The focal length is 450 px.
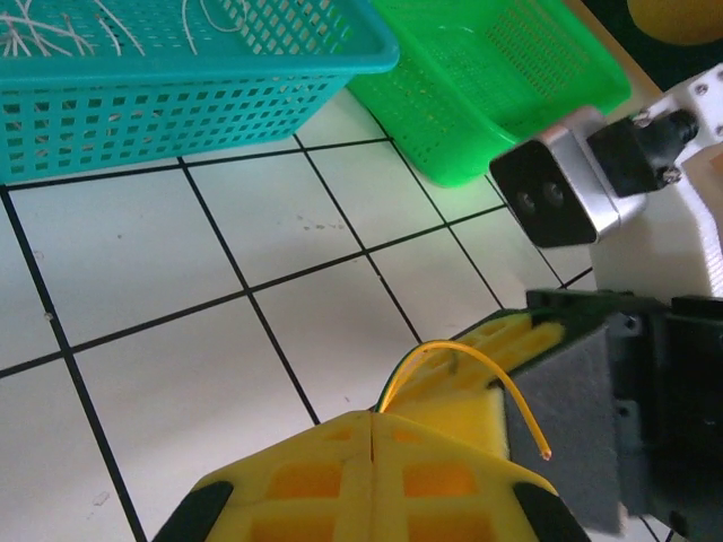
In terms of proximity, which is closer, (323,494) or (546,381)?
(323,494)

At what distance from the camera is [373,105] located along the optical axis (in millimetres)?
412

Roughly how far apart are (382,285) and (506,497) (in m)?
0.27

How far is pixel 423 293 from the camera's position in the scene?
1.135 ft

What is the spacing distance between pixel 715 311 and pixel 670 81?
0.56 meters

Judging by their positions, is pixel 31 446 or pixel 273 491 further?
pixel 31 446

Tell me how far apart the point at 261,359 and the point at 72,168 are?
15.2 centimetres

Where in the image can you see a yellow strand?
(477, 357)

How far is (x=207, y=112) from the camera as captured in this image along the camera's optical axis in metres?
0.26

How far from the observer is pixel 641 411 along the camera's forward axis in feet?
0.44

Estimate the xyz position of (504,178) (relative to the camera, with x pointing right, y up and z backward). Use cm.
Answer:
(5.4, 3.5, -16.7)

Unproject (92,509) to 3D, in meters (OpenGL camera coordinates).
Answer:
(-0.116, -0.102, -0.191)

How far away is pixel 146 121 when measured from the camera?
0.24 m

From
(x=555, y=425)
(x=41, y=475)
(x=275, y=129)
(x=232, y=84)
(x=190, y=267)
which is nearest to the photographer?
(x=555, y=425)

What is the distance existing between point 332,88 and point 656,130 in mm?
216

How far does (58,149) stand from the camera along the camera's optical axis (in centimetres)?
22.5

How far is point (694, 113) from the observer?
0.13 metres

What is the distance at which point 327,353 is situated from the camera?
0.28 meters
